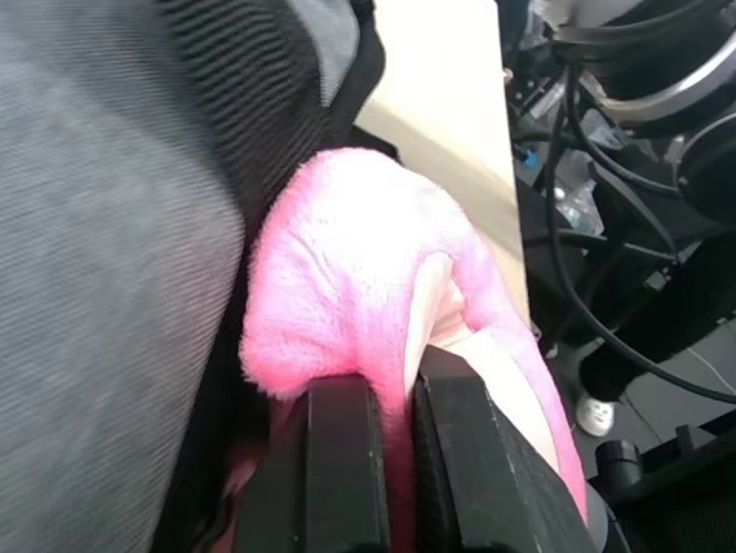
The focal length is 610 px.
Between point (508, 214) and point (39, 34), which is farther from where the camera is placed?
point (508, 214)

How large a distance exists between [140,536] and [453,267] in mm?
64

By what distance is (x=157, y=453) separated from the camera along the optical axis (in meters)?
0.08

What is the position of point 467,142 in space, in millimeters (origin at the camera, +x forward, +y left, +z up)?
(346, -55, 75)

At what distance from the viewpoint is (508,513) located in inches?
2.37

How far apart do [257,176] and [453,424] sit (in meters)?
0.06

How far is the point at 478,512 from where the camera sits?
6.0cm

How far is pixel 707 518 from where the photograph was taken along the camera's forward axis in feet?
1.63

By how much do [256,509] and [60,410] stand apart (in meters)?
0.03

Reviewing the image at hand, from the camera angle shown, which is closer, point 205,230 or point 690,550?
point 205,230

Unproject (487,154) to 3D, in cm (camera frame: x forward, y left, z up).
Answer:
(35.2, -6.7, 6.9)

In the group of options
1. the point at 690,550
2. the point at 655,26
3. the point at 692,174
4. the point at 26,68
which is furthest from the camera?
the point at 690,550

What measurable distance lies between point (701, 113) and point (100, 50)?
0.24 meters

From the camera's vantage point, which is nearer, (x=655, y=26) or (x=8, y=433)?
(x=8, y=433)

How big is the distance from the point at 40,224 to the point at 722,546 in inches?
21.83

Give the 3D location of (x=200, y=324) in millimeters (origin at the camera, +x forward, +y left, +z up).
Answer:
(92, 26, -7)

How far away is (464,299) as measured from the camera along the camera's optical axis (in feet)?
0.37

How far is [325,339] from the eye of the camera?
8.3 cm

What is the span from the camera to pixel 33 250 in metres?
0.08

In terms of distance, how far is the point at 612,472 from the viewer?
582 mm

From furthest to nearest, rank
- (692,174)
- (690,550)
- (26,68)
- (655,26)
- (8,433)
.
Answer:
1. (690,550)
2. (692,174)
3. (655,26)
4. (26,68)
5. (8,433)

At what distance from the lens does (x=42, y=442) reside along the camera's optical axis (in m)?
0.07
